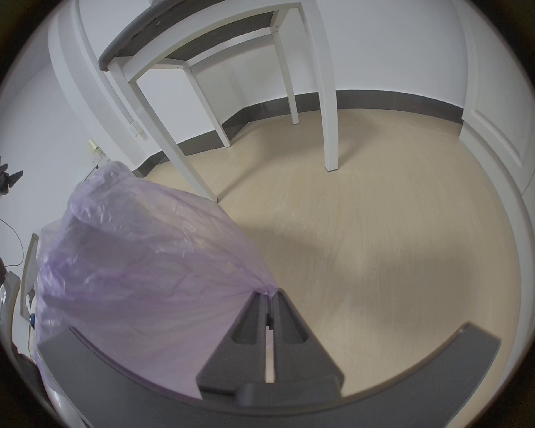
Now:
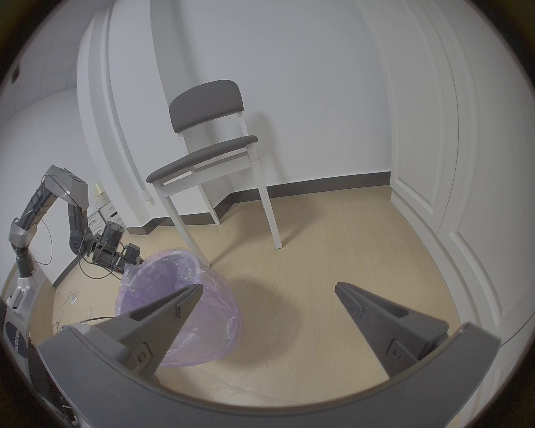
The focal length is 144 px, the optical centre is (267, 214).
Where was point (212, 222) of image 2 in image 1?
[220, 145]
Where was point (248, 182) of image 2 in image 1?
[267, 92]
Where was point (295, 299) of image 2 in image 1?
[380, 262]
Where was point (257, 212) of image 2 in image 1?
[282, 129]
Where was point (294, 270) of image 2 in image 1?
[368, 206]
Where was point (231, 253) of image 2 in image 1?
[249, 180]
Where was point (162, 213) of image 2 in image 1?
[156, 147]
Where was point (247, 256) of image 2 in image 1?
[278, 183]
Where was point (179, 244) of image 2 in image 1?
[177, 179]
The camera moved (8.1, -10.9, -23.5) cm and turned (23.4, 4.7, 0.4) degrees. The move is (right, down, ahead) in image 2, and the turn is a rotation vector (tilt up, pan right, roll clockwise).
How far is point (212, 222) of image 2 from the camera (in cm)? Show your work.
In image 1: (220, 145)
Lens distortion: too large to triangulate
Depth ~ 93.3 cm
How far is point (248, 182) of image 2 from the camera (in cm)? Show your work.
In image 1: (267, 92)
Lens distortion: too large to triangulate
Depth ~ 103.4 cm
